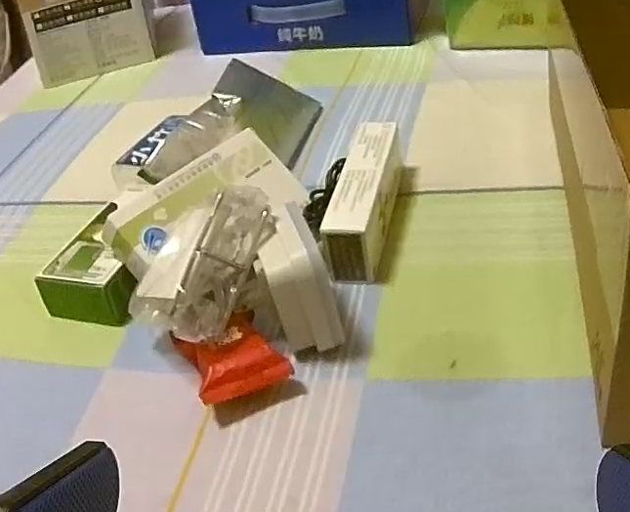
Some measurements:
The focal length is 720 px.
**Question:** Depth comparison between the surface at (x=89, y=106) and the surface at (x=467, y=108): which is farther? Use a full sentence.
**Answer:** Given the surface at (x=89, y=106) and the surface at (x=467, y=108), the farther one from the lens is the surface at (x=89, y=106).

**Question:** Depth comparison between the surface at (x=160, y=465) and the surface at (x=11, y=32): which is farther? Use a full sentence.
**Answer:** Given the surface at (x=160, y=465) and the surface at (x=11, y=32), the farther one from the lens is the surface at (x=11, y=32).

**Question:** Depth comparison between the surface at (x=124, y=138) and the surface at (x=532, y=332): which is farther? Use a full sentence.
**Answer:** Given the surface at (x=124, y=138) and the surface at (x=532, y=332), the farther one from the lens is the surface at (x=124, y=138).

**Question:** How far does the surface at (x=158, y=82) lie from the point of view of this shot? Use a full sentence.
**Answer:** Measured from the camera, the surface at (x=158, y=82) is 71 cm away.

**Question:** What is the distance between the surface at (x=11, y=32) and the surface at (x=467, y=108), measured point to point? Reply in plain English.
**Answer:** Straight-line distance, the surface at (x=11, y=32) to the surface at (x=467, y=108): 150 cm.

